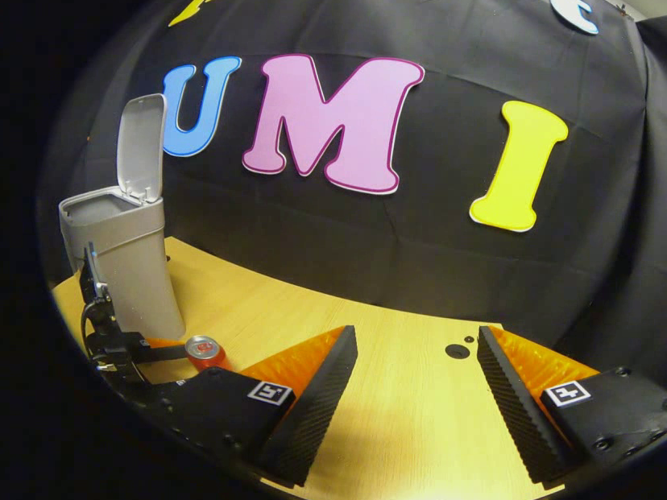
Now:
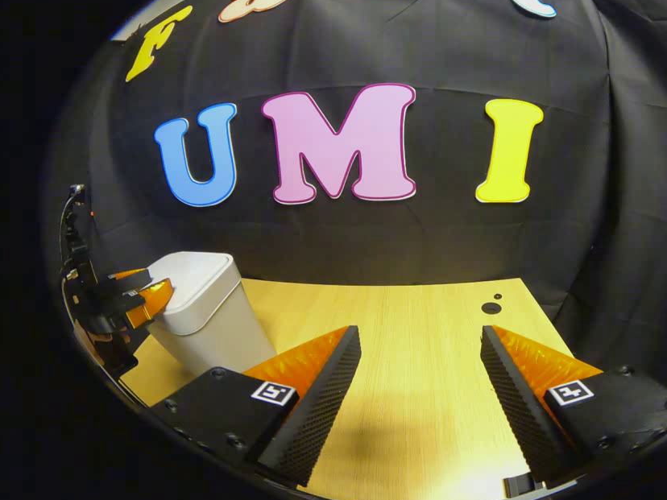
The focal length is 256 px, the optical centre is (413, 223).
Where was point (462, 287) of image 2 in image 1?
[429, 320]
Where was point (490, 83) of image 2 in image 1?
[513, 83]
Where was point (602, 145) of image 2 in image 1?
[627, 183]
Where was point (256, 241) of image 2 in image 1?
[213, 207]
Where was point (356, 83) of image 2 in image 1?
[363, 54]
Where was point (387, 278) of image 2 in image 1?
[339, 288]
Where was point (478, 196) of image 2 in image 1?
[472, 213]
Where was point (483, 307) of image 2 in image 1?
[448, 349]
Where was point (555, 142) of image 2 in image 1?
[575, 170]
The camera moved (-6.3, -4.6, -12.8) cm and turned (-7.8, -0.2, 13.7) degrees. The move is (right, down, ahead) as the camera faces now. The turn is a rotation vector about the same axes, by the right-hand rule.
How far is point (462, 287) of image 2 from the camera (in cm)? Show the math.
Match in image 1: (429, 320)
Lens distortion: too large to triangulate
Depth ~ 76.0 cm
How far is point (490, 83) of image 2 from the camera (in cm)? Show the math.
Match in image 1: (513, 83)
Lens distortion: too large to triangulate
Depth ~ 50.0 cm
